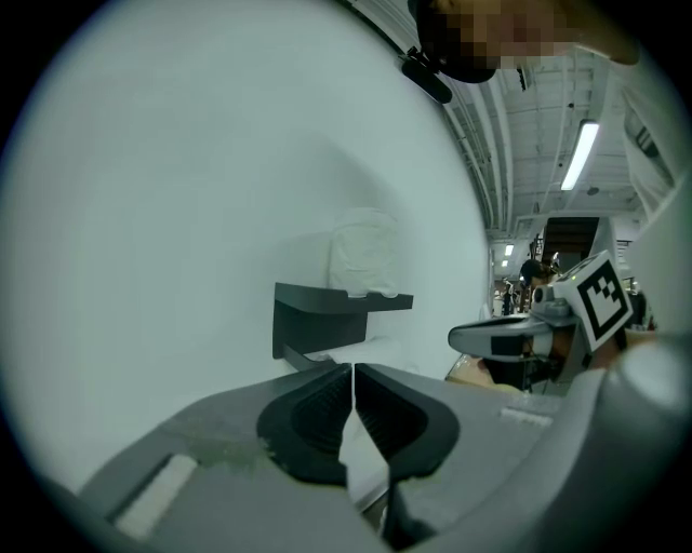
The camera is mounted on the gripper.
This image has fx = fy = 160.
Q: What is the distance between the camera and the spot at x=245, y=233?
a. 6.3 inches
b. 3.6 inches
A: a
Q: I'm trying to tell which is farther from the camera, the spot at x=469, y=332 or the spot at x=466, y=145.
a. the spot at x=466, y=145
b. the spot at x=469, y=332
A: a
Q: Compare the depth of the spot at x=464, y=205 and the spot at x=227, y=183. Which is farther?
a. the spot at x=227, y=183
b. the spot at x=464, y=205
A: b
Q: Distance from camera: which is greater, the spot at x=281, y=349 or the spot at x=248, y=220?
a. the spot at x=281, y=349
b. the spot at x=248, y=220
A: a
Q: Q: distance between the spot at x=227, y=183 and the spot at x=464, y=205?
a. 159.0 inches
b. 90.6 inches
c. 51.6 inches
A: c
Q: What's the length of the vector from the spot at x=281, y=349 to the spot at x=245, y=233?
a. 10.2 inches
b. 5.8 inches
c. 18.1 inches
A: b
